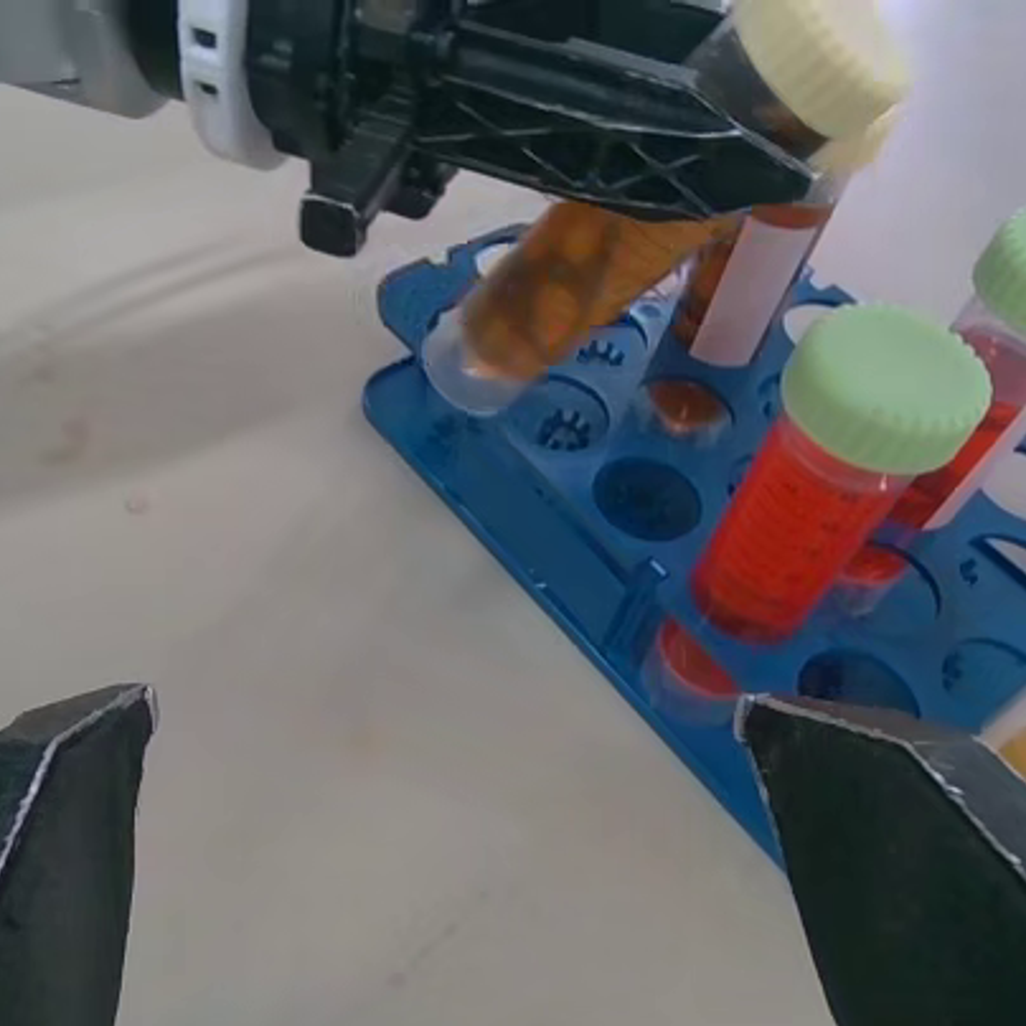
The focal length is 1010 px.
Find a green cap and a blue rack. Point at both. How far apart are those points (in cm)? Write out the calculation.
Green cap: pixel (885, 387), depth ~ 17.7 cm
Blue rack: pixel (598, 506), depth ~ 25.8 cm
Offset across the image ~ 3.6 cm
Depth offset = 25.8 - 17.7 = 8.1 cm
Total distance = sqrt(offset across the image**2 + depth offset**2) = sqrt(3.6**2 + 8.1**2) = 8.9 cm
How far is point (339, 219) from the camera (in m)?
0.191
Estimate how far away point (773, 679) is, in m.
0.232
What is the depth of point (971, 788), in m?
0.071
